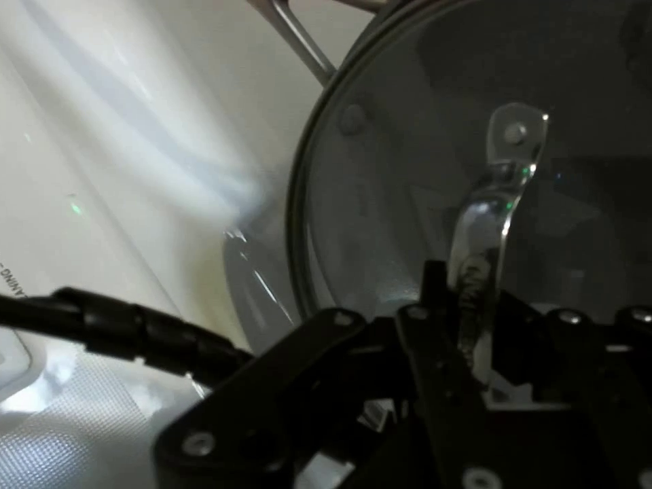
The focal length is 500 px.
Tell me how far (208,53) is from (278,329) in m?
0.19

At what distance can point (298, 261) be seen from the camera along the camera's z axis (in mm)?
217

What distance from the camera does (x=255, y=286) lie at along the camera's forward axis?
0.33 m

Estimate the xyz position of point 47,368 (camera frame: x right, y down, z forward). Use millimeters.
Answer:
(-104, 47, 194)

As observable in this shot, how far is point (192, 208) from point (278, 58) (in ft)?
0.36

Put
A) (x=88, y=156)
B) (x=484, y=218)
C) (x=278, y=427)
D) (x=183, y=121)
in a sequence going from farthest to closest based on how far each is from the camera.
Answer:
1. (x=183, y=121)
2. (x=88, y=156)
3. (x=484, y=218)
4. (x=278, y=427)

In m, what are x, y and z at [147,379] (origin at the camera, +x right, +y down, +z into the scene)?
(-0.073, 0.056, 0.209)

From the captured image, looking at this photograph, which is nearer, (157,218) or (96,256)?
(96,256)

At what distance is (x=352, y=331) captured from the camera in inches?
4.64

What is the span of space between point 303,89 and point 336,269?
0.15 meters

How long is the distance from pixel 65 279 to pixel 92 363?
3.6cm

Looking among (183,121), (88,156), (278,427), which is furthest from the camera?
(183,121)

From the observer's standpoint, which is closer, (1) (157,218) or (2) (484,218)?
(2) (484,218)

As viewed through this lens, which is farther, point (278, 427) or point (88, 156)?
point (88, 156)

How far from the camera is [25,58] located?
304 millimetres

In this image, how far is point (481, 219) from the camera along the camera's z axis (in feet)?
0.45

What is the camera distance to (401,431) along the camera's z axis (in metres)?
0.09

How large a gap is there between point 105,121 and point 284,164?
0.11m

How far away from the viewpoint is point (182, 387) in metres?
0.21

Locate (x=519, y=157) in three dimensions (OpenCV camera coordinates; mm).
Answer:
(56, -25, 140)

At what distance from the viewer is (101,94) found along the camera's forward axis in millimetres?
320

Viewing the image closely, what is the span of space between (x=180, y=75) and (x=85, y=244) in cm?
16.9

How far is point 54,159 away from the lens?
0.23m
